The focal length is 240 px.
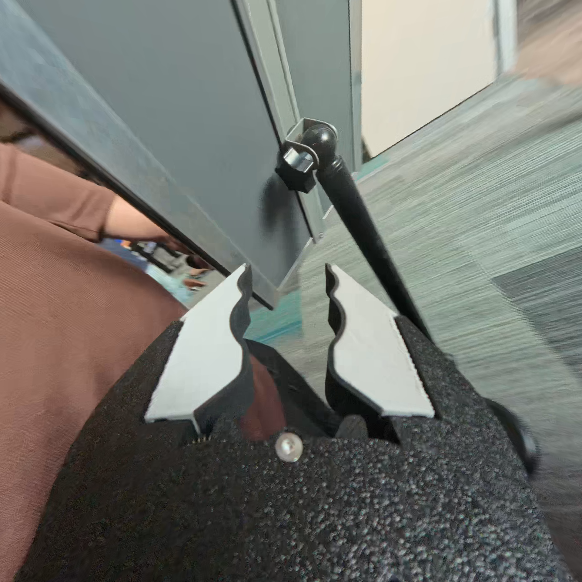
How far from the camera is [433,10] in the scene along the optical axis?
1504 millimetres

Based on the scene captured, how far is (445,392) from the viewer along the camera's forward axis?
6.8 cm

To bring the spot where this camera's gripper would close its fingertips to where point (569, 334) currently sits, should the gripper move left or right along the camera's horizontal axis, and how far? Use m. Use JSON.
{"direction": "right", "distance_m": 0.881}

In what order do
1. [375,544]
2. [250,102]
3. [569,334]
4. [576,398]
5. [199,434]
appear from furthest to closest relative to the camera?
[569,334] → [576,398] → [250,102] → [199,434] → [375,544]

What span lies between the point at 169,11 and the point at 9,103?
0.234 feet

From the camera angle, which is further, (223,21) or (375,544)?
(223,21)

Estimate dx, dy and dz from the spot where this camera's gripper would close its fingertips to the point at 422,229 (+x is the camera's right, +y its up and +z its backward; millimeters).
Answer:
(737, 329, -1214)

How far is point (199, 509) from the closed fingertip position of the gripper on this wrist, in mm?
123

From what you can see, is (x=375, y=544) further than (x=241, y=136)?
No

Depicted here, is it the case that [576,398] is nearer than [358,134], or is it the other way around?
[358,134]

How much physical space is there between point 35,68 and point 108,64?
23 millimetres

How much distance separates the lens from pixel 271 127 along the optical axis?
0.178 m

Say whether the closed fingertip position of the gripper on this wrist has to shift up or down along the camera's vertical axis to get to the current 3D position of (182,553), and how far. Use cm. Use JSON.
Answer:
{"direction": "down", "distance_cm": 5.5}

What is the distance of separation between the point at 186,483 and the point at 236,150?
0.568 ft

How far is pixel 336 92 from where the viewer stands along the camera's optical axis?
0.217 metres

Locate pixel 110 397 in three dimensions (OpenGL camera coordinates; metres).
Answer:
(-0.048, -0.028, -0.065)

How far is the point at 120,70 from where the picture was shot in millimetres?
96

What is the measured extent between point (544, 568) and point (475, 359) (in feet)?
3.491

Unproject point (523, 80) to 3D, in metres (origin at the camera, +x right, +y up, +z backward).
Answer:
(1.507, 1.360, -1.579)

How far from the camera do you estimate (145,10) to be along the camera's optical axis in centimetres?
9.5

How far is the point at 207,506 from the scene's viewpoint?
43mm

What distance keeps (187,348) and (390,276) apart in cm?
24.2

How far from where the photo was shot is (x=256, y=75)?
0.149m

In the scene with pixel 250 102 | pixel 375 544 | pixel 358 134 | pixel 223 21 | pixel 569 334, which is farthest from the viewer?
pixel 569 334

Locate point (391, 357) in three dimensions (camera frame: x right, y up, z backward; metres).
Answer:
(0.032, -0.021, -0.078)

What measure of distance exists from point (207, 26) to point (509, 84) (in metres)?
2.498

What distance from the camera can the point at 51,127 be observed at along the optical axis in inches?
3.49
